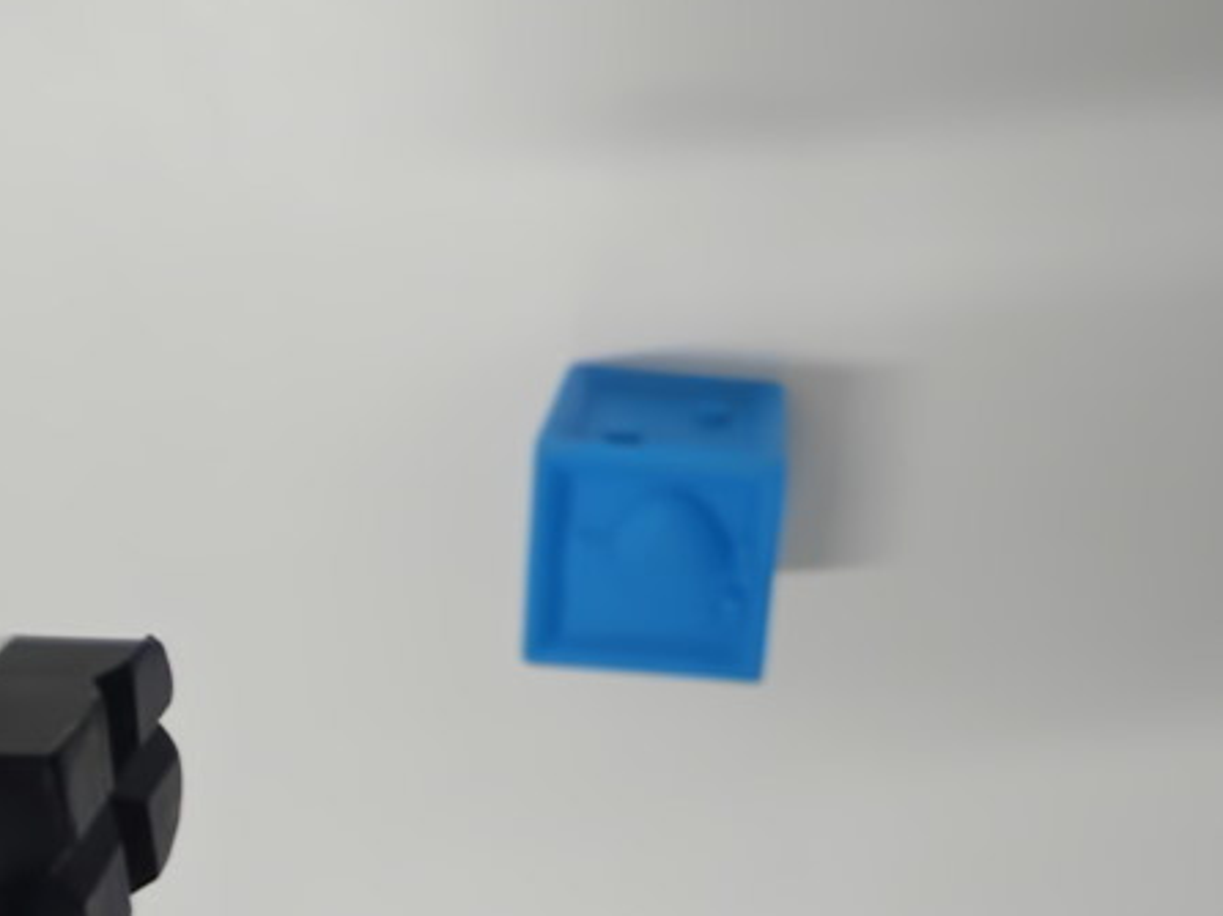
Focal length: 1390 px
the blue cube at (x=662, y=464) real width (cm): 5.2
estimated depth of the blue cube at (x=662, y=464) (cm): 29.2
